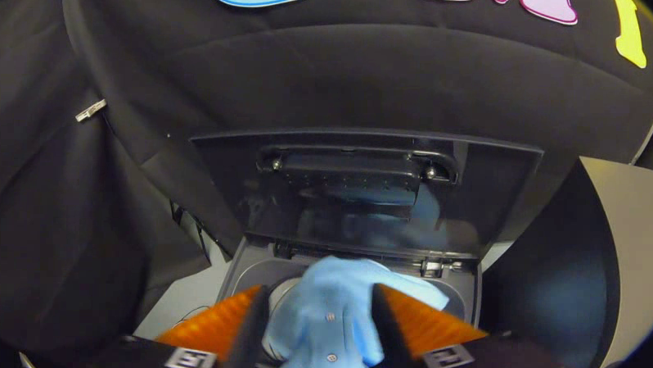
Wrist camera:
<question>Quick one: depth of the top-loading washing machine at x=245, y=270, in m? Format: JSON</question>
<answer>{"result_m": 0.376}</answer>
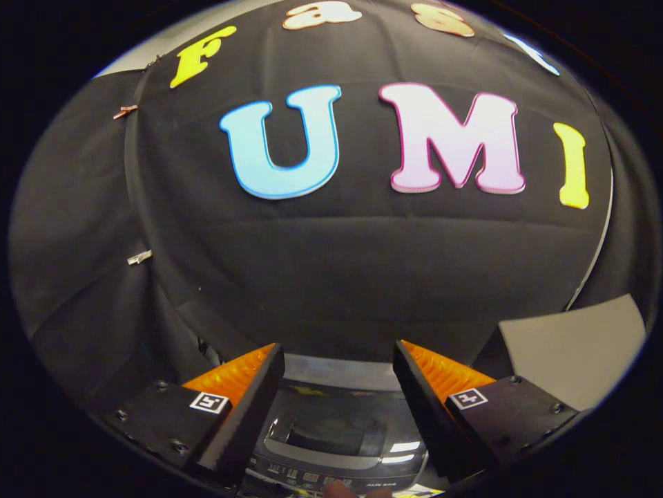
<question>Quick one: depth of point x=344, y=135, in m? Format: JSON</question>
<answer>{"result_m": 0.453}</answer>
